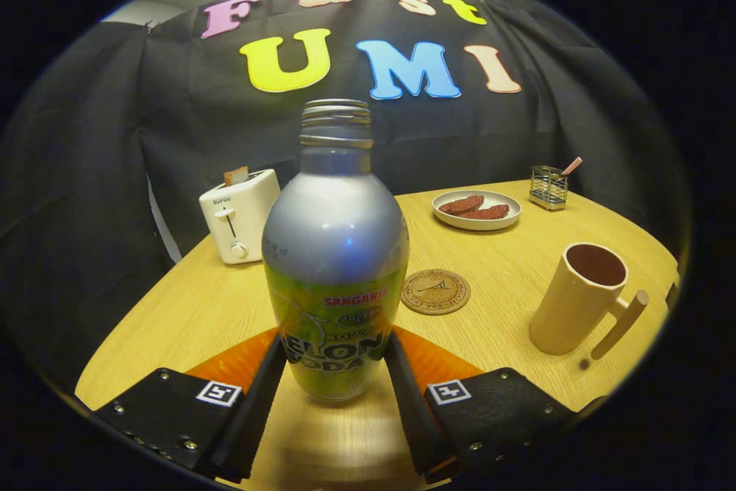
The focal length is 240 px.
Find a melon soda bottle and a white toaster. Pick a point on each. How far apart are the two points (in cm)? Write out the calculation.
Melon soda bottle: at (334, 245), depth ≈ 7.6 cm
White toaster: at (236, 205), depth ≈ 34.7 cm
Difference in the image plane ≈ 16.4 cm
Depth difference = 34.7 − 7.6 = 27.1 cm
Straight-line distance = √(difference in the image plane² + depth difference²) = √(16.4² + 27.1²) = 31.7 cm
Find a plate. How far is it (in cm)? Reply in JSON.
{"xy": [481, 224], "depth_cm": 34.9}
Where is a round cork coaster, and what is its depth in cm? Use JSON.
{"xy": [435, 291], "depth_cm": 24.6}
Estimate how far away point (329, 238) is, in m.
0.076
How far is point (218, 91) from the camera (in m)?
0.538
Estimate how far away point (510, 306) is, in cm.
19.5
